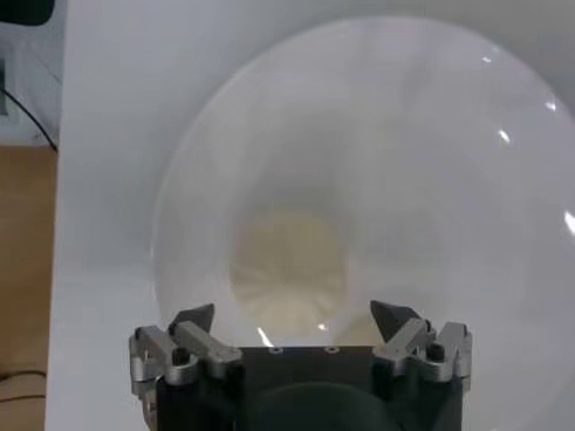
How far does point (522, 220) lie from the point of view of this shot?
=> 0.285 m.
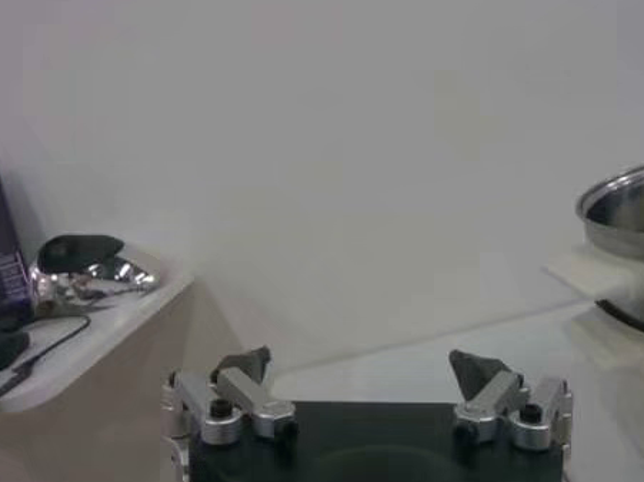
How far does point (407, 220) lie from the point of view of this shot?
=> 0.692 m.
